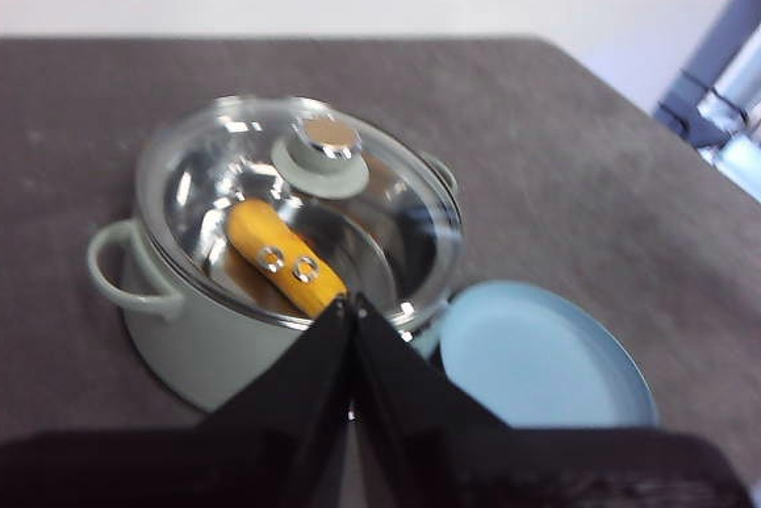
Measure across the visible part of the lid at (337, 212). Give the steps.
Actual span ~ 24.1 cm
Endpoints: (139, 208), (458, 216)
Span in the image = sqrt((458 - 139)**2 + (216 - 208)**2) = 319 px
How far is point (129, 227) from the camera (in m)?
0.39
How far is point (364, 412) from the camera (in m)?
0.10
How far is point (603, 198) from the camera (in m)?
0.81
